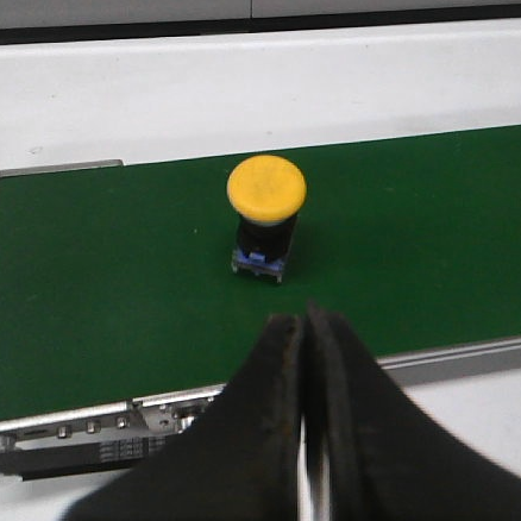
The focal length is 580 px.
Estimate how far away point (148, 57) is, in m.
0.506
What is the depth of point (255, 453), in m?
0.069
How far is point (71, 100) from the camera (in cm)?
47.6
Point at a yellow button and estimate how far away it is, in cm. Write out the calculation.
Location: (265, 186)
Opposite edges: (227, 189), (305, 189)
Size in the image = 305 - 227 = 78 px
True size ≈ 3.7 cm
Distance = focal length · true size / size in the image = 580 · 3.7 / 78 = 27.5 cm
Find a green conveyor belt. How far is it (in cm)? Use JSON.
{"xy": [456, 238], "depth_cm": 35.9}
